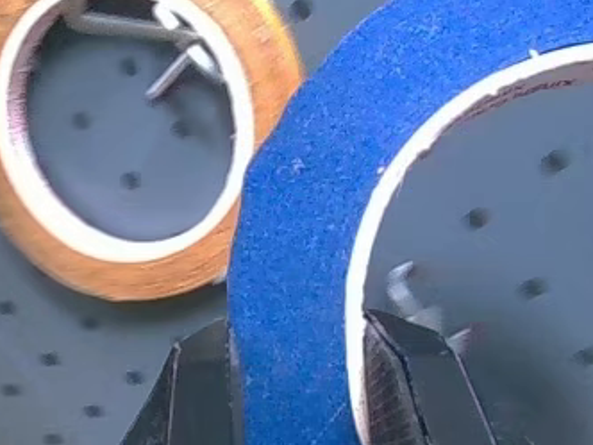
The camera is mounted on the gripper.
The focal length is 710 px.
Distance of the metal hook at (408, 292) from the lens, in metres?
From where the picture was taken, the metal hook at (408, 292) is about 0.19 metres away.
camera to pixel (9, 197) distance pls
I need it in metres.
In this image, the depth of pixel (9, 197) is roughly 0.21 metres.
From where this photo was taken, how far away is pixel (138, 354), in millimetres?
The depth of pixel (138, 354) is 227 millimetres.
